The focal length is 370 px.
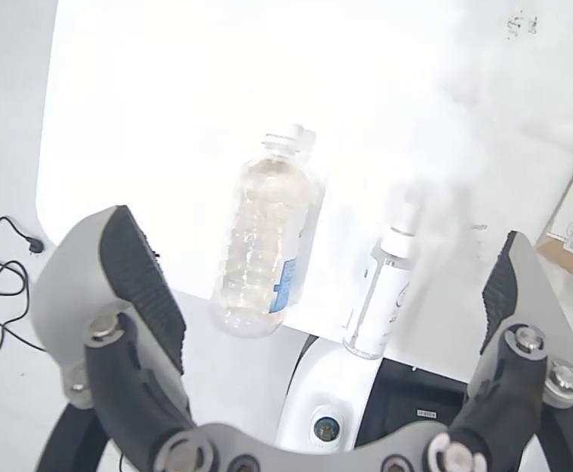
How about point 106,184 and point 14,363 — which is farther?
point 14,363

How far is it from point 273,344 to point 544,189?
34.94 inches

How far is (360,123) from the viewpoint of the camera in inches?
11.99

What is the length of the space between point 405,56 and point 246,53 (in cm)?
13.7

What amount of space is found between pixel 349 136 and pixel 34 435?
1.59m

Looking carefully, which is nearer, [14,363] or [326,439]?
[326,439]

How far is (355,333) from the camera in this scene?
0.31m

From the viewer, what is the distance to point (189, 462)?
0.06m

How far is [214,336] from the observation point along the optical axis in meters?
1.10

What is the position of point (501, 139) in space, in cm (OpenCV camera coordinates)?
(17.9, -8.0, 27.9)

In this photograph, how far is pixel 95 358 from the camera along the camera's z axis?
0.270 ft

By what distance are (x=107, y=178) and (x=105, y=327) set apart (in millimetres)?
325

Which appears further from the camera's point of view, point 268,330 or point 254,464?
point 268,330

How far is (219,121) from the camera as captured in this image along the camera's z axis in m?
0.33

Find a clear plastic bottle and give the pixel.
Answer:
(267, 246)

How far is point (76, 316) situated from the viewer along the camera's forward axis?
95mm

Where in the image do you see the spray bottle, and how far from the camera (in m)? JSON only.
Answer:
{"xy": [385, 291], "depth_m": 0.296}

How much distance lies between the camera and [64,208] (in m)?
0.39

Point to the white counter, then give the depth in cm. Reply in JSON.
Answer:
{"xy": [310, 2], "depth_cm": 29.0}

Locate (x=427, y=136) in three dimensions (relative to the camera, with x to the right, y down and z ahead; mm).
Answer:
(119, -84, 293)
